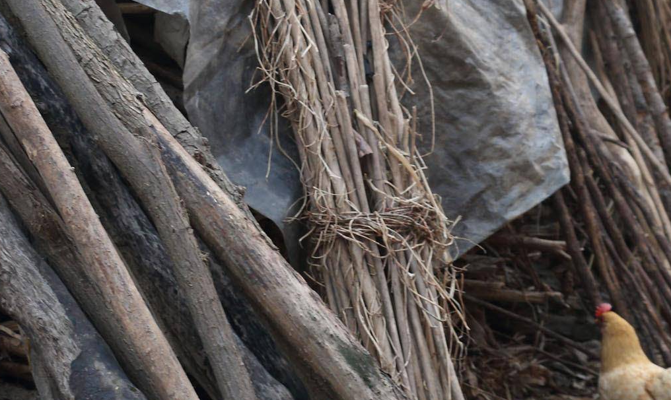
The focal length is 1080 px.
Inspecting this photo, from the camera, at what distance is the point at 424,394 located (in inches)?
162

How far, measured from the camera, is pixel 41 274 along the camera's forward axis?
3.67 metres

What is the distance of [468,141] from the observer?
4.91m

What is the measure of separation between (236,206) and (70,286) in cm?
64

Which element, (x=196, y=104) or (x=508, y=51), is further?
(x=508, y=51)

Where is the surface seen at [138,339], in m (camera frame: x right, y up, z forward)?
(-0.65, -0.46, 3.52)

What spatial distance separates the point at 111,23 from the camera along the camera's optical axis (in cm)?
413

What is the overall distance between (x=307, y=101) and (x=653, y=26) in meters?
3.04

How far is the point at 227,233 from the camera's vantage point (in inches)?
148

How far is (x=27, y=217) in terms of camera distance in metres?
3.74

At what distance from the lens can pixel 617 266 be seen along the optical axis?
552 cm

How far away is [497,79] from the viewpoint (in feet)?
16.3

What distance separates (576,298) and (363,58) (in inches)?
106

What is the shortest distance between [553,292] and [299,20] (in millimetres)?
2365

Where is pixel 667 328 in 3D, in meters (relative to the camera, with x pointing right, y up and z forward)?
(1.71, -0.66, 5.50)

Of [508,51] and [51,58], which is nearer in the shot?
[51,58]

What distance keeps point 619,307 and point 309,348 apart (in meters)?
2.38

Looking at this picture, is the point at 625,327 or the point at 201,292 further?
the point at 625,327

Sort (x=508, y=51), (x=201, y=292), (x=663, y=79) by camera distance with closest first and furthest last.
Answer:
(x=201, y=292) < (x=508, y=51) < (x=663, y=79)

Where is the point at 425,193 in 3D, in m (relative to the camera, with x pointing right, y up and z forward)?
(0.36, 0.02, 4.29)

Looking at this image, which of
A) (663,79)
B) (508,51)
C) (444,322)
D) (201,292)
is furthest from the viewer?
(663,79)

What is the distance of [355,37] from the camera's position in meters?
4.46

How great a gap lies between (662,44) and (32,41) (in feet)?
13.6
